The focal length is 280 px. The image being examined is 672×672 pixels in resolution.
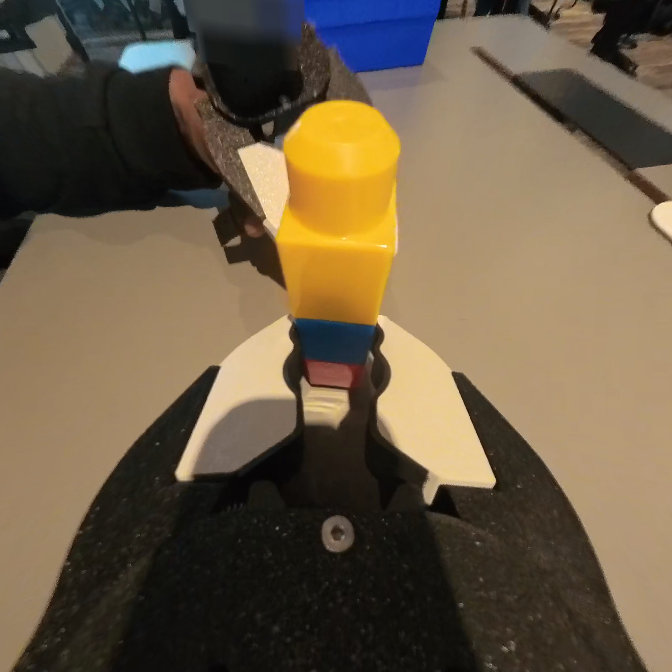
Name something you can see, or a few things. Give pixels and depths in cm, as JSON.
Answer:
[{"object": "blue block", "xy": [334, 342], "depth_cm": 12.0}, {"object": "yellow block", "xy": [338, 236], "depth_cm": 7.3}, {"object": "red block", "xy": [329, 372], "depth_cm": 15.1}, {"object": "dark mat", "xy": [596, 109], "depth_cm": 36.5}]

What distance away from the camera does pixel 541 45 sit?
1.593 ft

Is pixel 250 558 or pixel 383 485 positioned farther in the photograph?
pixel 383 485

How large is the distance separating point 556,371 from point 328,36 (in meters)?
0.504

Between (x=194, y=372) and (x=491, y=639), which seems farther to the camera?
(x=194, y=372)

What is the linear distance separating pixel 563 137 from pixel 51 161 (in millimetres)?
522

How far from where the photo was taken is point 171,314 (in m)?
0.210

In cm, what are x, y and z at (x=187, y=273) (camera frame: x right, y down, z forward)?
(-12.2, -5.1, 23.1)

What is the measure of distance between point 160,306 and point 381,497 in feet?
0.660

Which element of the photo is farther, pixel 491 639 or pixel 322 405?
pixel 322 405

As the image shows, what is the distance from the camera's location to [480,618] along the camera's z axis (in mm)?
40

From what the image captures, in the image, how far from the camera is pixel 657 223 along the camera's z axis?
0.816 ft

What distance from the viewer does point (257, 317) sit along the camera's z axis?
0.209m

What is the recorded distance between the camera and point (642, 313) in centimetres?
20.6

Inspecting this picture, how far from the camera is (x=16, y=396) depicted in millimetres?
179

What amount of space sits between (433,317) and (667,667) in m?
0.188

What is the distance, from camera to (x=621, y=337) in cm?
19.6

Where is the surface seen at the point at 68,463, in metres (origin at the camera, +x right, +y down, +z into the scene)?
(-0.151, 0.072, 0.159)
